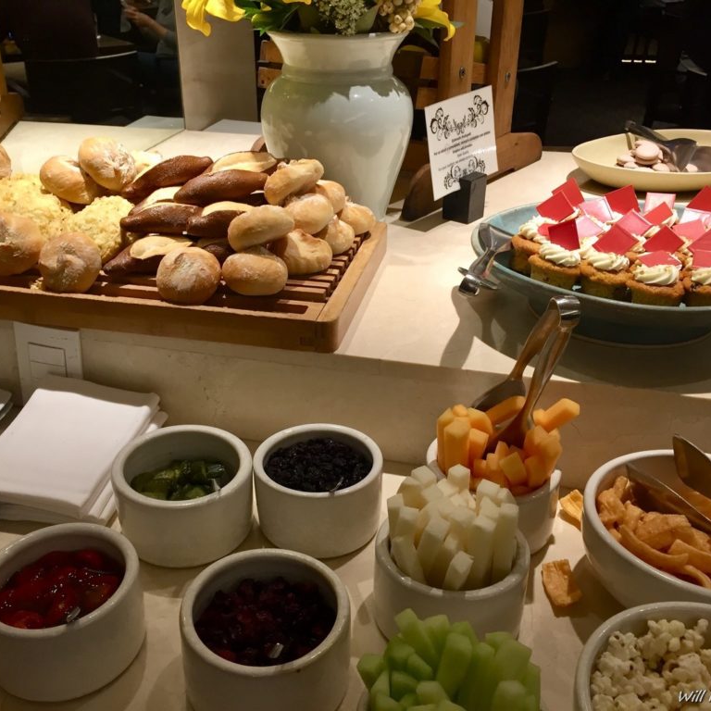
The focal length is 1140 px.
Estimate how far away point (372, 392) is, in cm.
111.7
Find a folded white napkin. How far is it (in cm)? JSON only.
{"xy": [63, 451], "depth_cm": 107.6}
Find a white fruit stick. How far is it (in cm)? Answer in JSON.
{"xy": [505, 542], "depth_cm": 88.8}
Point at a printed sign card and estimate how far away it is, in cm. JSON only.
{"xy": [460, 140], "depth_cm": 141.9}
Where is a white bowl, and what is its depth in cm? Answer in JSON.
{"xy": [68, 642], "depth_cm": 86.4}
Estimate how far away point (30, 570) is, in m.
0.919
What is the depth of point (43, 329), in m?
1.163
